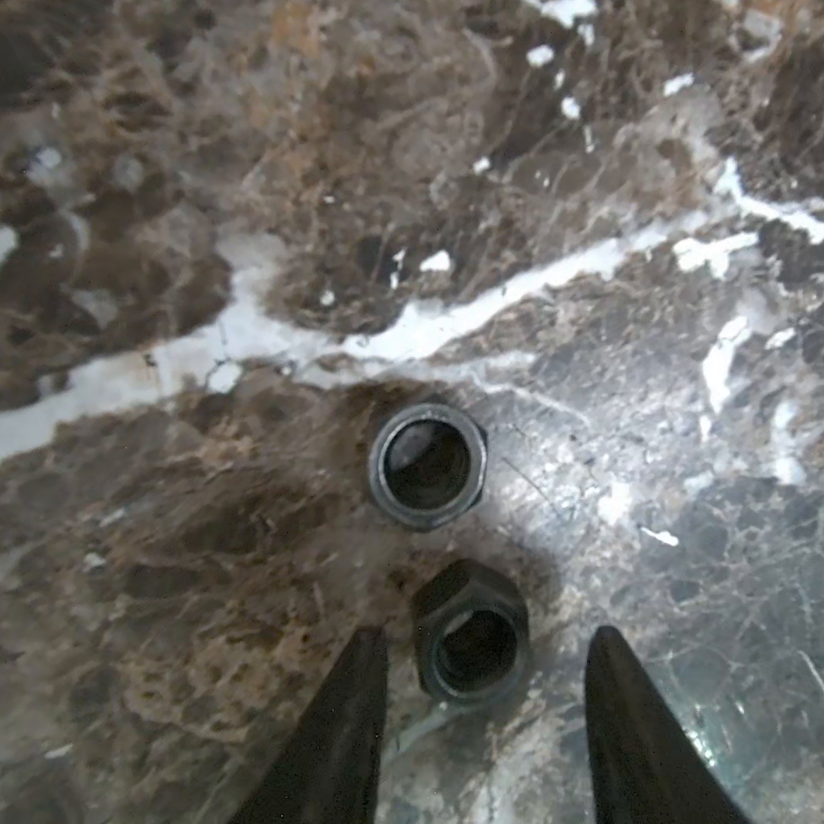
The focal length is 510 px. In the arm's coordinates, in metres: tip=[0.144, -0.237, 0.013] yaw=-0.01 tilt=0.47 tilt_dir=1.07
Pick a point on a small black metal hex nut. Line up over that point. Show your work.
Small black metal hex nut: pixel (472, 647)
Spot straight below the gripper: (480, 663)
Offset right in the picture ≈ -0.001 m
Offset up in the picture ≈ 0.001 m
Picture right, in the arm's axes = (cos(yaw), sin(yaw)) = (cos(-0.01), sin(-0.01)) = (1.000, -0.010)
Picture up, in the arm's axes = (-sin(yaw), cos(yaw)) = (0.010, 1.000)
Move = offset right · picture right + offset up · picture up = -0.001 · (1.000, -0.010) + 0.001 · (0.010, 1.000) = (-0.001, 0.001) m
New position = tip + move = (0.144, -0.237) + (-0.001, 0.001) = (0.143, -0.236) m
Distance to move = √((-0.001)² + 0.001²) = 0.001 m
Already lined up (within 0.02 m)? 0.001 < 0.02, so yes
